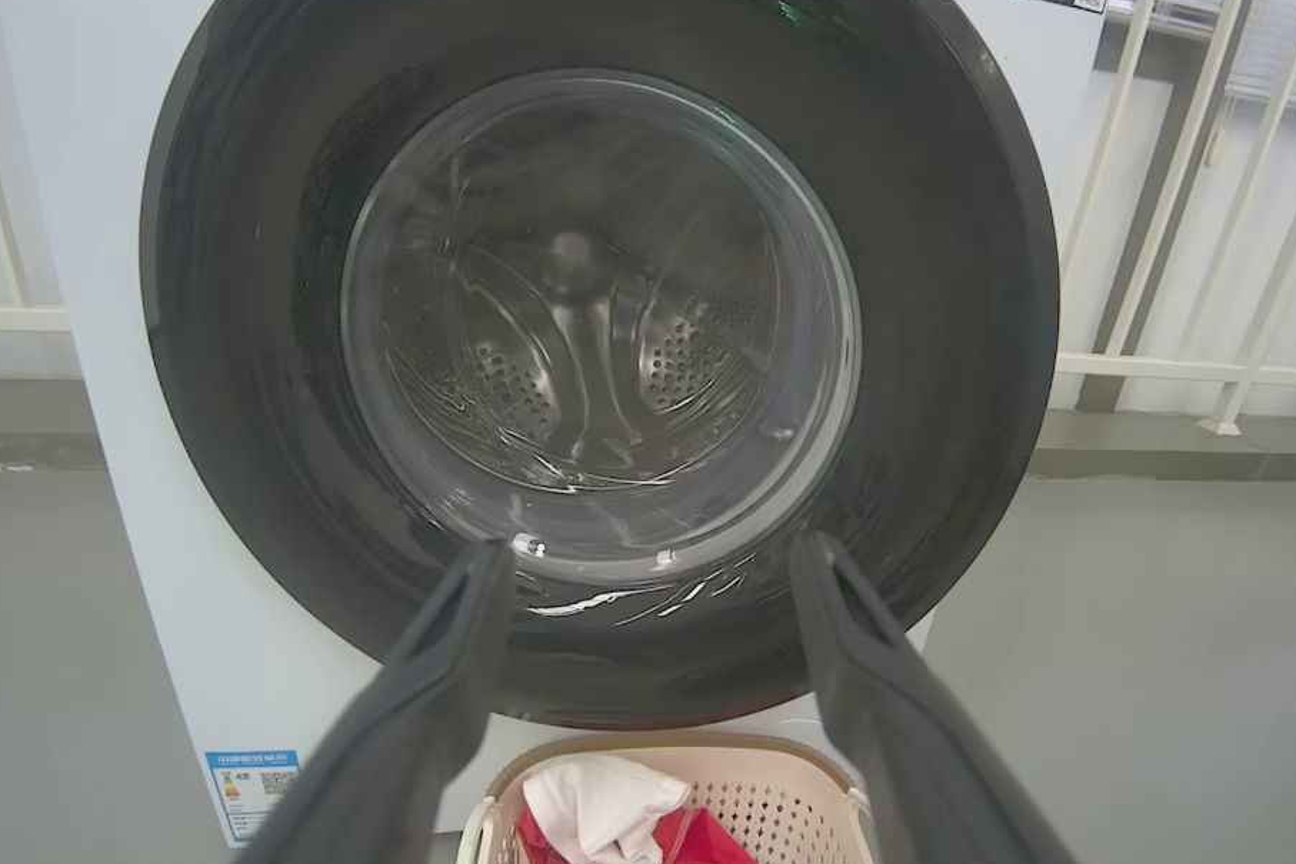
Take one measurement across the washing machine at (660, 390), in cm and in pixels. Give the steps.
Actual size ≈ 56.7 cm
Edge pixels: (89, 390), (1046, 390)
Size in pixels = 1046 - 89 = 957 px
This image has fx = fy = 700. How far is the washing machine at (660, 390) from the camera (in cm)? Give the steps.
Depth = focal length · actual size / size in pixels = 700 · 56.7 / 957 = 41.5 cm
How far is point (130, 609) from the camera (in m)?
0.91
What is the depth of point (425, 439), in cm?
49.0
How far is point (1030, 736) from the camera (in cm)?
84.8
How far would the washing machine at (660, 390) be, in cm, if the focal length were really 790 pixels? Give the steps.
Depth = focal length · actual size / size in pixels = 790 · 56.7 / 957 = 46.8 cm
